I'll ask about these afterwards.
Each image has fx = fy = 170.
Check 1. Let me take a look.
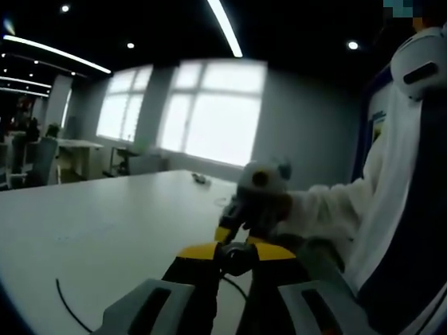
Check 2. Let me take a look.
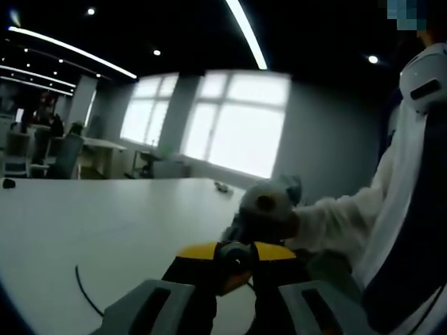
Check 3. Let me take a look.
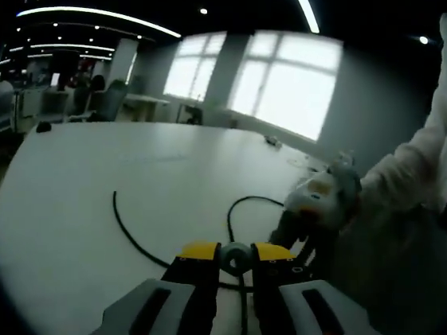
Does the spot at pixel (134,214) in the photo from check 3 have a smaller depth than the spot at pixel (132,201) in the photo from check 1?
yep
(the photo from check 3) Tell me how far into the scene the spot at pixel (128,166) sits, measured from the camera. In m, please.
0.45 meters
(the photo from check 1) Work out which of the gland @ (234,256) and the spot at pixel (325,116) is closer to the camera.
the gland @ (234,256)
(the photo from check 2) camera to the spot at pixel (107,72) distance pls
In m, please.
3.74 meters
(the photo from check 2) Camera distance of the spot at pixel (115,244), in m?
0.44 meters
